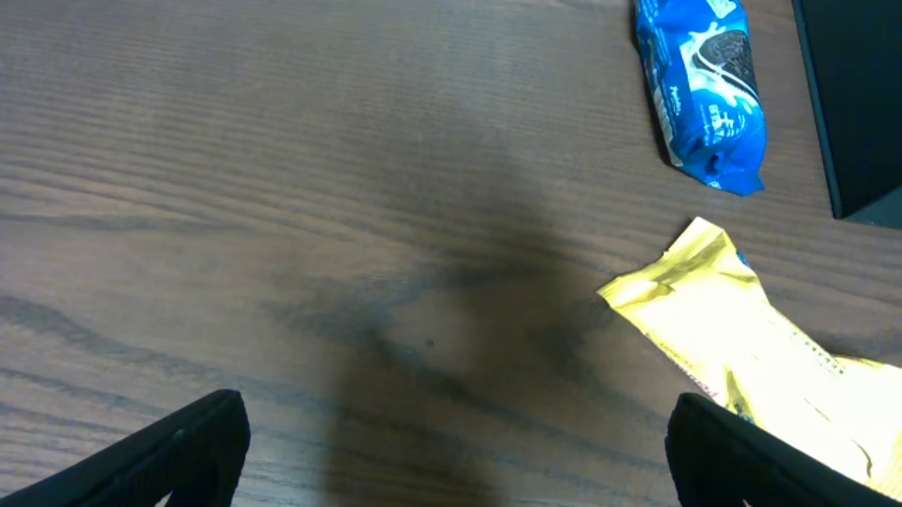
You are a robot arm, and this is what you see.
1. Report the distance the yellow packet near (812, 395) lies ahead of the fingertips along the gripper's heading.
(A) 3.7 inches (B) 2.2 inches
B
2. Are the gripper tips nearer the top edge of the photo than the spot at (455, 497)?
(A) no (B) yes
B
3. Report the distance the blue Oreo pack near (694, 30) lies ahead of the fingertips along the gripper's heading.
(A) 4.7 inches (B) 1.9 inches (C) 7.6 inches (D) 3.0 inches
C
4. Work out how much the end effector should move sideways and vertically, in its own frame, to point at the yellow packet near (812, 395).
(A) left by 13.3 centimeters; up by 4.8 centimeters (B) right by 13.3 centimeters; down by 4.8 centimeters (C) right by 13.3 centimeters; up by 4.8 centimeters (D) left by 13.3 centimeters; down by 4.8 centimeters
B
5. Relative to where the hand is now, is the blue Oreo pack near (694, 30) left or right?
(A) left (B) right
B
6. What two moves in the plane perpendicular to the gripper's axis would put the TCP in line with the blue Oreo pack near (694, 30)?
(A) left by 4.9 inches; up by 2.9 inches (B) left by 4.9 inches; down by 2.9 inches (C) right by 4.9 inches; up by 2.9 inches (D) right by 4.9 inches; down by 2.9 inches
C
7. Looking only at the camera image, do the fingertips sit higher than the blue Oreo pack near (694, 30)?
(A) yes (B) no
B
